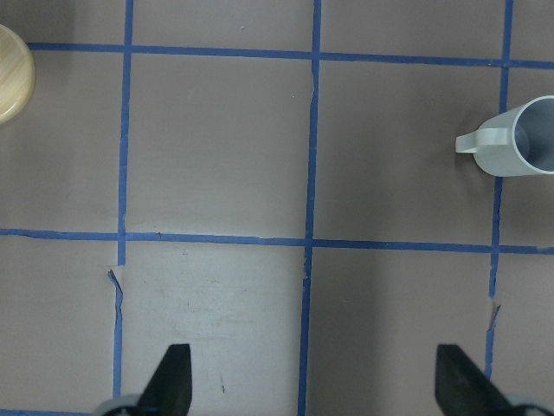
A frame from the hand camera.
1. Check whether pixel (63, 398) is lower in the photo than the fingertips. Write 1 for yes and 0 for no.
1.
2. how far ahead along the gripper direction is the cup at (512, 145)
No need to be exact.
The cup at (512, 145) is 0.28 meters ahead.
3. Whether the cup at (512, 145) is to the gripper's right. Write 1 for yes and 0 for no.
1
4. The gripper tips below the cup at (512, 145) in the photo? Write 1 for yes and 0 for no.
1.
